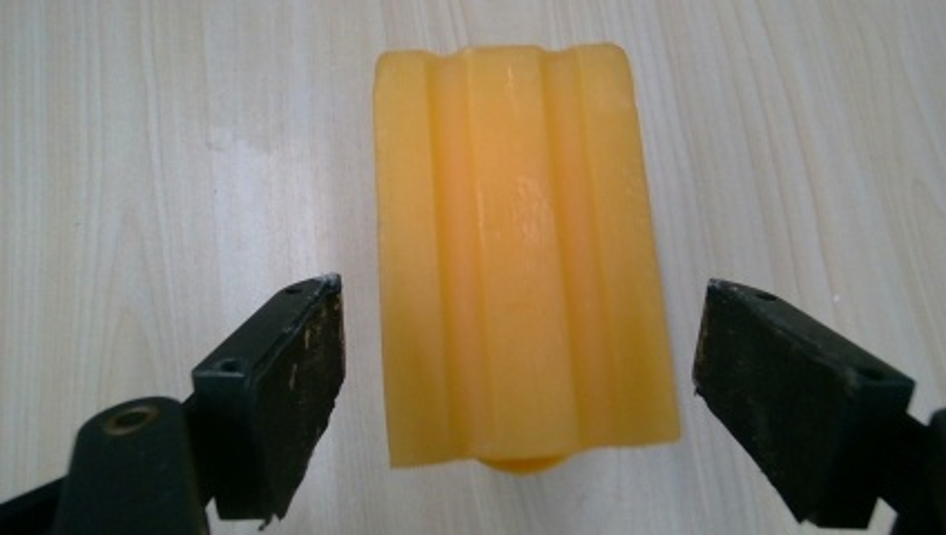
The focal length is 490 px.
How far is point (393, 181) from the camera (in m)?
0.126
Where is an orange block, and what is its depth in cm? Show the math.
Location: (523, 250)
Edges: (379, 266), (654, 252)
Span in pixels = √((654 - 379)² + (266 - 252)²) = 275 px
Real span ≈ 7.0 cm
Depth = focal length · real span / span in pixels = 490 · 7.0 / 275 = 12.5 cm
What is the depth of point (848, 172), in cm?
22.3
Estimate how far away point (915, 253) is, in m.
0.218
